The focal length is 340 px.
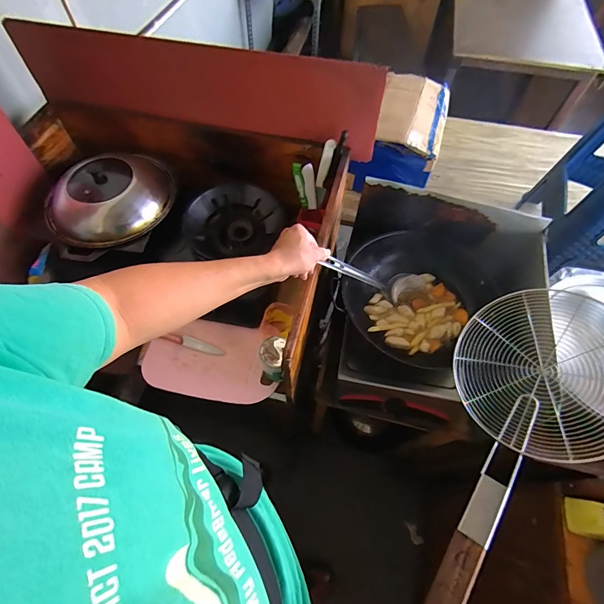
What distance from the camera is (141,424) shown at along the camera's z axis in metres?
0.28

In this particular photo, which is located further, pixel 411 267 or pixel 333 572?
pixel 333 572

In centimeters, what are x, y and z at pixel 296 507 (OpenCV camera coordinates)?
(-2.3, 79.8, 132.9)

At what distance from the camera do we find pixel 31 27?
2.694 feet

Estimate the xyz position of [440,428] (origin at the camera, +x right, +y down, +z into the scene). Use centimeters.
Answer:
(32.1, 29.4, 79.2)

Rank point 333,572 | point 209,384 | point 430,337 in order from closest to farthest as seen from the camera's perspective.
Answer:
point 430,337 < point 209,384 < point 333,572

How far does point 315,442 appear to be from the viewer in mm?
1375

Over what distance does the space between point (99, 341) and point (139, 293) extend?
0.277 ft

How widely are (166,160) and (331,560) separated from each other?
1.46 m

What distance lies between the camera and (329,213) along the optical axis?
2.439 feet

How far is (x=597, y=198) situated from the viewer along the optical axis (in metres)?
0.74

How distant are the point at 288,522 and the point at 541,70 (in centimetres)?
234.6

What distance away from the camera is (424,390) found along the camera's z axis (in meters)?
0.75

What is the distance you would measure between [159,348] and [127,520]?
0.68m

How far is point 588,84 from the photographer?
63.70 inches

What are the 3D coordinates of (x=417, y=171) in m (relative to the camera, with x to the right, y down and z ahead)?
(0.339, -0.384, 1.005)

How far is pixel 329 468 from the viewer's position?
1.36m

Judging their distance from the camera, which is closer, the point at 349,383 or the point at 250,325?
the point at 349,383

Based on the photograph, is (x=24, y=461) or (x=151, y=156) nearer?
(x=24, y=461)

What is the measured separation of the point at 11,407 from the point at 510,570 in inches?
37.74

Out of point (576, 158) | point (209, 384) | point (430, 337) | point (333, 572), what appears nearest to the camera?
point (430, 337)

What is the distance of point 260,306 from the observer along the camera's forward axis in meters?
0.85

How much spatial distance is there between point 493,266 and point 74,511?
0.82 m
